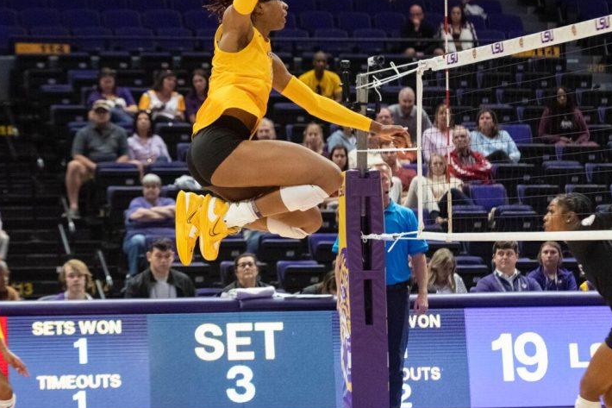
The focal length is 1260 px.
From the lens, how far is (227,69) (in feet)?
21.2

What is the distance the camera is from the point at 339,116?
23.4 feet

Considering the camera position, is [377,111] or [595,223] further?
[377,111]

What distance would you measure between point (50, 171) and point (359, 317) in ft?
22.8

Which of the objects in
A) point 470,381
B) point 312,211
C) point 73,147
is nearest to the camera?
point 312,211

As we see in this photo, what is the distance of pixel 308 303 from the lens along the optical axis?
1041 centimetres

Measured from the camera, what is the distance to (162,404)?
399 inches

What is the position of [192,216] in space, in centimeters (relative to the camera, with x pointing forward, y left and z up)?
(687, 62, -7)

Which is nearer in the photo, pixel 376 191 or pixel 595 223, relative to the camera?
pixel 595 223

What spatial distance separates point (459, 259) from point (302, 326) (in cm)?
280

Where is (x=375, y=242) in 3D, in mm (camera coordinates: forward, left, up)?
(8744, -479, -267)

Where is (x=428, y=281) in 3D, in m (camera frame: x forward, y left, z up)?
(11.41, -1.10, -0.70)

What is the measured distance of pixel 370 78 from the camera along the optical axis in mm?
9027

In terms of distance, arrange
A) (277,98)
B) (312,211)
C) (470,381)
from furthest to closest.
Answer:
(277,98) > (470,381) > (312,211)

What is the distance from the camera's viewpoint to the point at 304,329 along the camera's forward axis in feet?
34.1

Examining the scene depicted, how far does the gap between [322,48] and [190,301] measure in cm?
792

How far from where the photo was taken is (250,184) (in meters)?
6.44

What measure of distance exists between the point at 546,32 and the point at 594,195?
5550 mm

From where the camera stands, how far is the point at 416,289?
37.3 feet

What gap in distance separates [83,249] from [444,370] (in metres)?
4.38

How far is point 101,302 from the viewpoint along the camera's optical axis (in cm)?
1006

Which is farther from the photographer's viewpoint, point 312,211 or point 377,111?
point 377,111

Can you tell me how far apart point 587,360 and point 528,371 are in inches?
20.9
